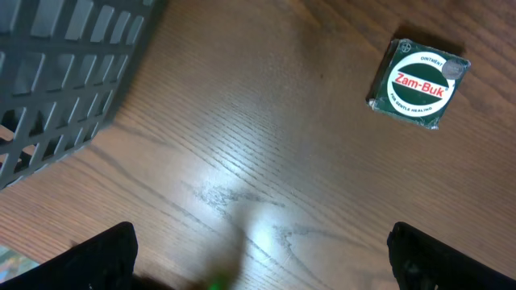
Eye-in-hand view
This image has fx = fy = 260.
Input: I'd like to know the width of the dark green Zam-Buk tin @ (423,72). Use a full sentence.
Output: The real width of the dark green Zam-Buk tin @ (423,72) is roughly 6.4 centimeters.
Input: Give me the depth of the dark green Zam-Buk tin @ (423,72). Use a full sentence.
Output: The dark green Zam-Buk tin @ (423,72) is at a depth of 22.5 centimeters.
